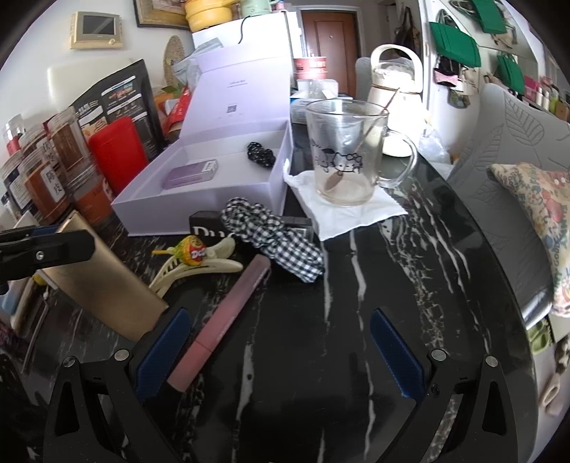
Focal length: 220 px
Which one's further back, the spot at (388, 311) or the red canister at (118, 157)? the red canister at (118, 157)
Looking at this photo, what's the depth of the lollipop at (192, 253)? 169 millimetres
I want to know how far the gold box at (96, 285) is from the camera. 105 millimetres
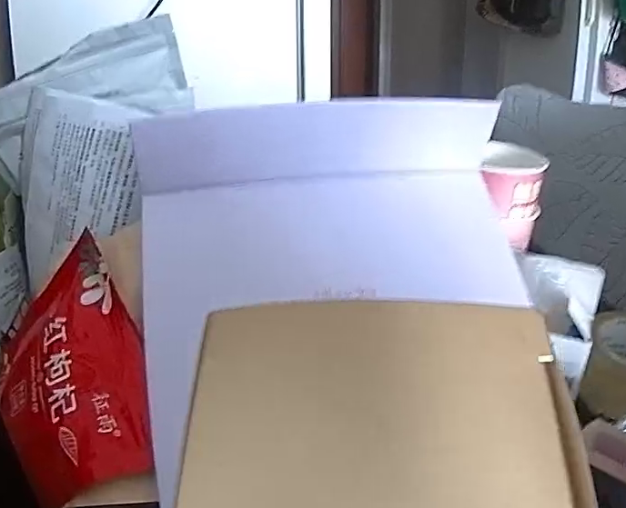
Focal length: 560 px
Which one's further back, the spot at (564, 47) or the open lilac box at (326, 237)? the spot at (564, 47)
Looking at this photo, what's the depth of the spot at (406, 420)? 81 millimetres
I want to know how far the spot at (419, 332) is from the camera. 95 millimetres
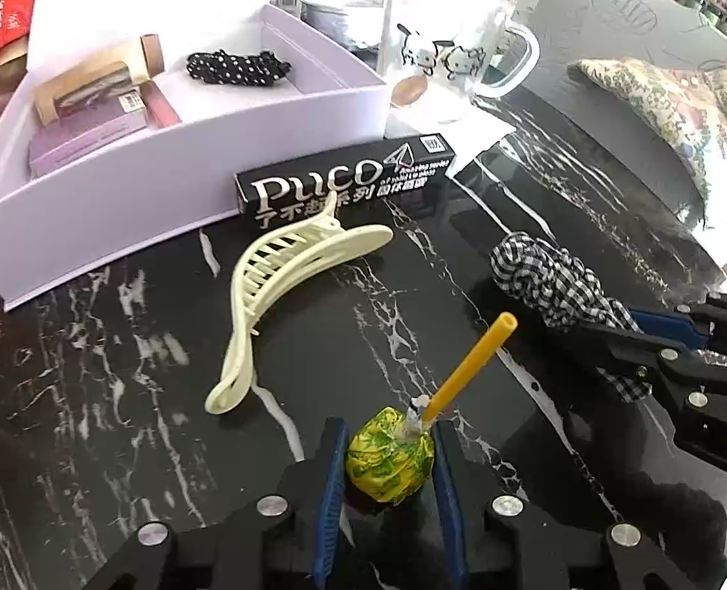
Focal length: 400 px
Which one's further back, the black PUCO lip gloss box at (348, 181) or the lollipop at (390, 463)? the black PUCO lip gloss box
Looking at this photo, what's the depth of the black marble table at (96, 408)? 126 millimetres
I want to know how far the black dotted scrunchie at (238, 68) is from the camera. 255 millimetres
